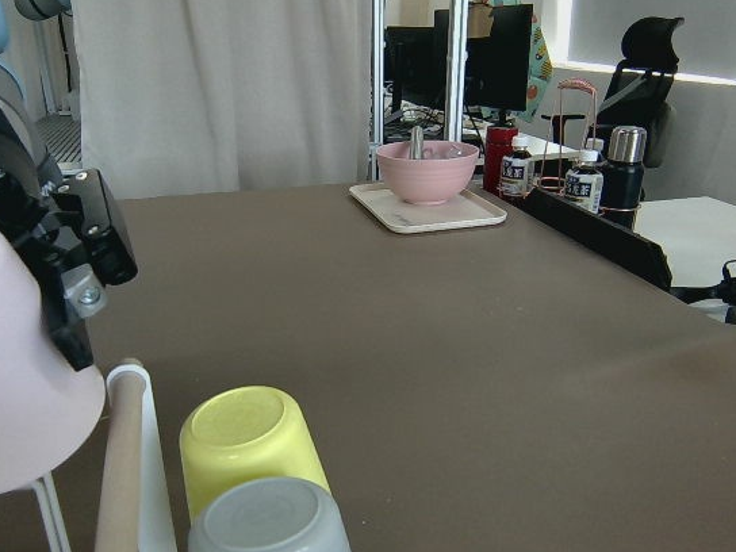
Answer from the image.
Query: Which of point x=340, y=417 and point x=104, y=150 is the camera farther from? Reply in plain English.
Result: Of the two, point x=340, y=417 and point x=104, y=150, the farther is point x=104, y=150.
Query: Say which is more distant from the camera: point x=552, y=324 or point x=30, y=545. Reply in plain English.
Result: As for point x=552, y=324 and point x=30, y=545, the farther away is point x=552, y=324.
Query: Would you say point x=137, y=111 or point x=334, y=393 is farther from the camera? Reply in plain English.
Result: Comparing how far point x=137, y=111 and point x=334, y=393 are from the camera, the farther is point x=137, y=111.
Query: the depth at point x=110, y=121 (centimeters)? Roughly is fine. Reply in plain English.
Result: From the lens, point x=110, y=121 is about 173 centimeters away.
